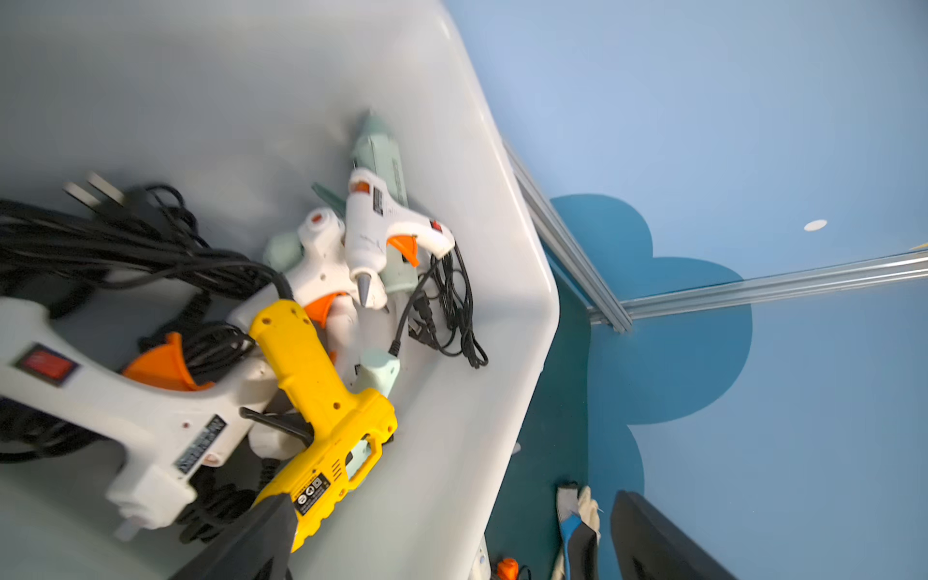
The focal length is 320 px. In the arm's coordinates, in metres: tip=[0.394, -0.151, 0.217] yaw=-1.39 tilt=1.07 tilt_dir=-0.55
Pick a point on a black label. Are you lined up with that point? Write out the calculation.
Black label: pixel (214, 427)
Going straight down, the gripper lands at: (256, 448)
Offset right in the image ≈ -0.023 m
Offset up in the image ≈ 0.012 m
Image right, in the arm's axes = (cos(yaw), sin(yaw)) = (cos(-1.39), sin(-1.39)) = (0.180, -0.984)
Image up, in the arm's axes = (-sin(yaw), cos(yaw)) = (0.984, 0.180)
Move = offset right * image right + offset up * image up = -0.023 * (0.180, -0.984) + 0.012 * (0.984, 0.180) = (0.008, 0.025) m
Target = tip + move = (0.394, -0.151) + (0.008, 0.025) = (0.402, -0.126) m
Distance to move = sqrt(0.008^2 + 0.025^2) = 0.026 m
Lined up (within 0.02 m)? 0.026 >= 0.02, so no
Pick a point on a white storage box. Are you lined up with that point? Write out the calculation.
White storage box: pixel (217, 97)
Going straight down, the gripper lands at: (256, 448)
Offset right in the image ≈ -0.053 m
Offset up in the image ≈ 0.171 m
Image right, in the arm's axes = (cos(yaw), sin(yaw)) = (cos(-1.39), sin(-1.39)) = (0.180, -0.984)
Image up, in the arm's axes = (-sin(yaw), cos(yaw)) = (0.984, 0.180)
Move = offset right * image right + offset up * image up = -0.053 * (0.180, -0.984) + 0.171 * (0.984, 0.180) = (0.159, 0.083) m
Target = tip + move = (0.394, -0.151) + (0.159, 0.083) = (0.553, -0.068) m
Distance to move = sqrt(0.159^2 + 0.083^2) = 0.179 m
Lined up (within 0.02 m)? 0.179 >= 0.02, so no
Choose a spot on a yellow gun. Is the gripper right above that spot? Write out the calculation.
Yellow gun: pixel (346, 417)
Going straight down, the gripper lands at: (256, 448)
Offset right in the image ≈ 0.036 m
Offset up in the image ≈ 0.016 m
Image right, in the arm's axes = (cos(yaw), sin(yaw)) = (cos(-1.39), sin(-1.39)) = (0.180, -0.984)
Image up, in the arm's axes = (-sin(yaw), cos(yaw)) = (0.984, 0.180)
Move = offset right * image right + offset up * image up = 0.036 * (0.180, -0.984) + 0.016 * (0.984, 0.180) = (0.022, -0.033) m
Target = tip + move = (0.394, -0.151) + (0.022, -0.033) = (0.416, -0.184) m
Distance to move = sqrt(0.022^2 + (-0.033)^2) = 0.040 m
Lined up (within 0.02 m)? 0.040 >= 0.02, so no
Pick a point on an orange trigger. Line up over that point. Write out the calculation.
Orange trigger: pixel (404, 242)
Going straight down, the gripper lands at: (256, 448)
Offset right in the image ≈ 0.082 m
Offset up in the image ≈ 0.143 m
Image right, in the arm's axes = (cos(yaw), sin(yaw)) = (cos(-1.39), sin(-1.39)) = (0.180, -0.984)
Image up, in the arm's axes = (-sin(yaw), cos(yaw)) = (0.984, 0.180)
Move = offset right * image right + offset up * image up = 0.082 * (0.180, -0.984) + 0.143 * (0.984, 0.180) = (0.155, -0.055) m
Target = tip + move = (0.394, -0.151) + (0.155, -0.055) = (0.549, -0.206) m
Distance to move = sqrt(0.155^2 + (-0.055)^2) = 0.164 m
Lined up to begin with (within 0.02 m)? 0.164 >= 0.02, so no
